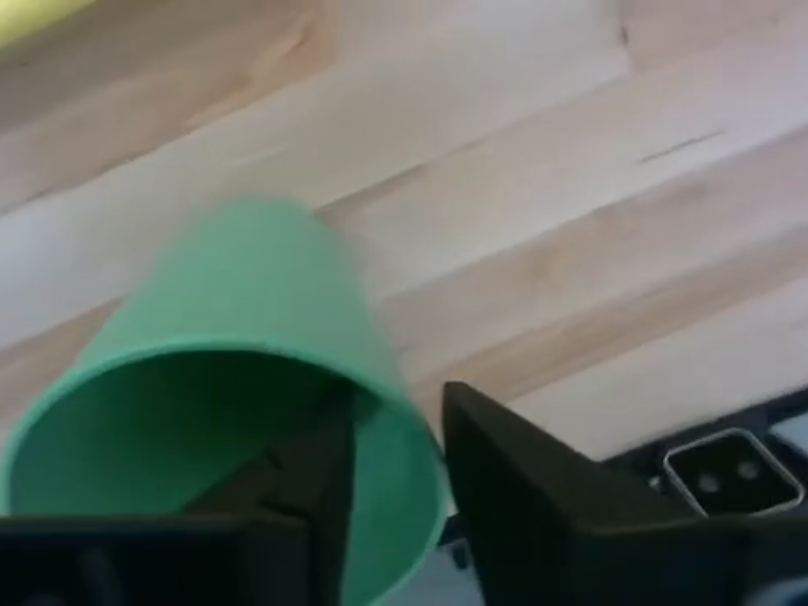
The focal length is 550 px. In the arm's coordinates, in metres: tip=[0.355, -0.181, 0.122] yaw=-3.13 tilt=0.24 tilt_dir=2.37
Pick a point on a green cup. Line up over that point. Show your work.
Green cup: at (229, 339)
Going straight down, the gripper lands at: (325, 209)
Error right in the picture ~ -0.031 m
Error up in the picture ~ 0.021 m (measured in the arm's xy plane; from this camera angle, the point appears below the landing spot)
Picture right, in the arm's axes = (cos(yaw), sin(yaw)) = (cos(-3.13), sin(-3.13)) = (-1.000, -0.012)
Picture up, in the arm's axes = (-sin(yaw), cos(yaw)) = (0.012, -1.000)
Move = error right * picture right + error up * picture up = -0.031 * (-1.000, -0.012) + 0.021 * (0.012, -1.000) = (0.031, -0.021) m
Goal = tip + move = (0.355, -0.181) + (0.031, -0.021) = (0.386, -0.202) m
Distance to move = sqrt(0.031**2 + (-0.021)**2) = 0.037 m
Lined up before moving (within 0.02 m)? 0.037 >= 0.02, so no
